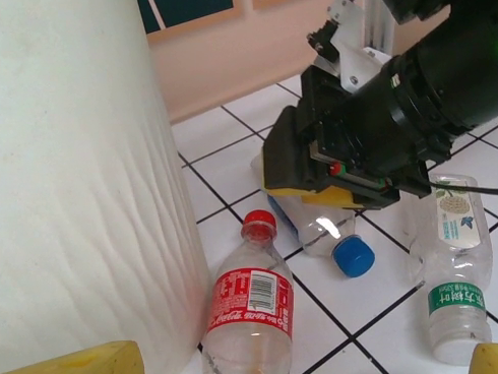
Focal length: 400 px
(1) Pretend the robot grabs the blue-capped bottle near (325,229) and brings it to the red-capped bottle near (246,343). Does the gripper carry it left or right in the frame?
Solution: Left.
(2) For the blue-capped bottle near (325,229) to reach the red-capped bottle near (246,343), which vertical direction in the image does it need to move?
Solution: Down.
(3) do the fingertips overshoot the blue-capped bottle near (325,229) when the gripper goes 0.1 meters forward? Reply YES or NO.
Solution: NO.
